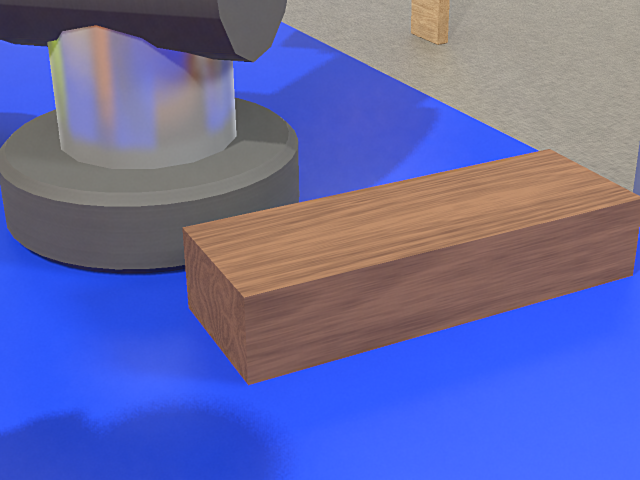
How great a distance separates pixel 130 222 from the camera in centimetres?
40.0

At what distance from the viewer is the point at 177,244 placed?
407 mm

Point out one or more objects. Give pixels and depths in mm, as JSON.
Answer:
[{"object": "block", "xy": [404, 259], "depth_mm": 353}]

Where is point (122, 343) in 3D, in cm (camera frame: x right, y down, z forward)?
(-6.9, 3.6, 36.8)

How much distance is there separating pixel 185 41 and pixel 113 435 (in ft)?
0.499

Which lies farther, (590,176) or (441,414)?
(590,176)

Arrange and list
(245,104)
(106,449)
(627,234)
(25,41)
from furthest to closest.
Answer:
(245,104) → (25,41) → (627,234) → (106,449)

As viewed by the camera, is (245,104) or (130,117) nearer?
(130,117)

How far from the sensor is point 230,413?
13.00 inches

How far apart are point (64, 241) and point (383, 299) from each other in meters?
0.135

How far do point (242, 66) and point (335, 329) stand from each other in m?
0.342

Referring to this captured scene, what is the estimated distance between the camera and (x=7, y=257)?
0.428 meters

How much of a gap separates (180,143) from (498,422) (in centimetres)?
17.5

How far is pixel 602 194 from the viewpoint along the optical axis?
39.7 centimetres

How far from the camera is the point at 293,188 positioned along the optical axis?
44.7 cm

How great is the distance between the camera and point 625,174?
8.056ft

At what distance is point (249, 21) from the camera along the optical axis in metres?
0.402

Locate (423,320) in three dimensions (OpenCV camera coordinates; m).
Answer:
(0.036, 0.028, 0.368)
